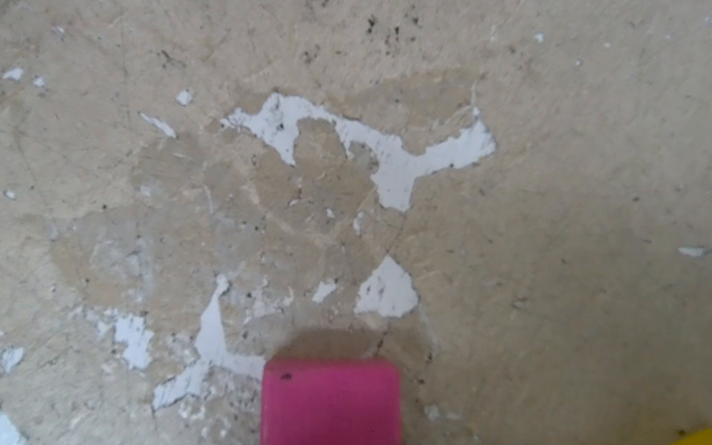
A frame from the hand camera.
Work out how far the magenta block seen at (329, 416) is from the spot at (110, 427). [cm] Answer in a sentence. The distance from the magenta block seen at (329, 416) to the spot at (110, 427) is 5.3 cm.
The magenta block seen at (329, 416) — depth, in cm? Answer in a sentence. The distance from the camera to the magenta block seen at (329, 416) is 8.6 cm.
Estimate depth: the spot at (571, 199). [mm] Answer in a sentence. The range from the camera to the spot at (571, 199) is 113 mm.
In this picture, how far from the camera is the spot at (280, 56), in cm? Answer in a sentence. The spot at (280, 56) has a depth from the camera of 11.3 cm.
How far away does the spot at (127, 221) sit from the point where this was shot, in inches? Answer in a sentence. Measured from the camera, the spot at (127, 221) is 4.0 in away.
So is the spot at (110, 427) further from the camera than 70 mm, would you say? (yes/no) yes
